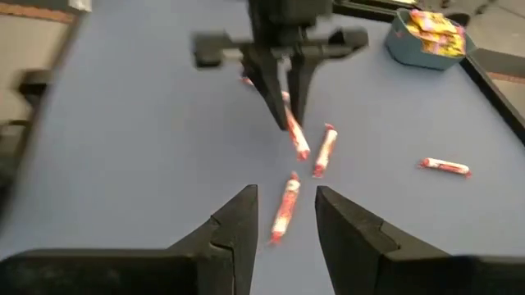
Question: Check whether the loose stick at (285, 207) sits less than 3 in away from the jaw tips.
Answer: no

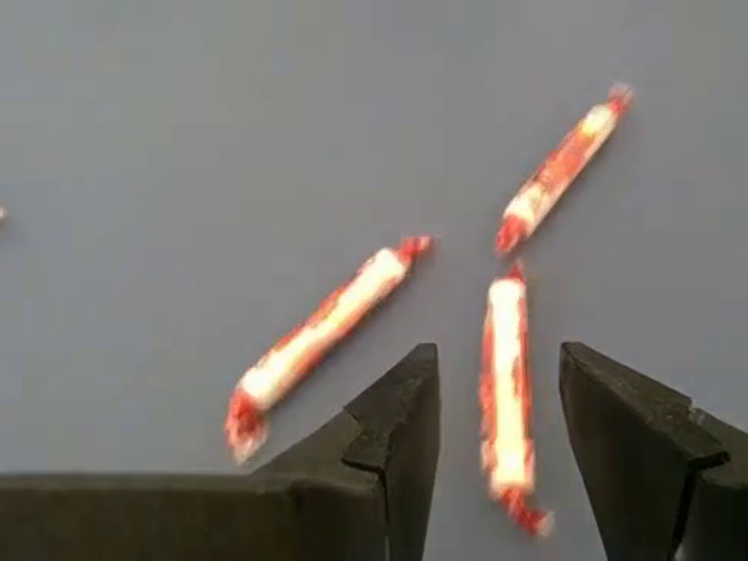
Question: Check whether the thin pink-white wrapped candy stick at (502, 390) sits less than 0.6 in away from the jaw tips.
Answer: no

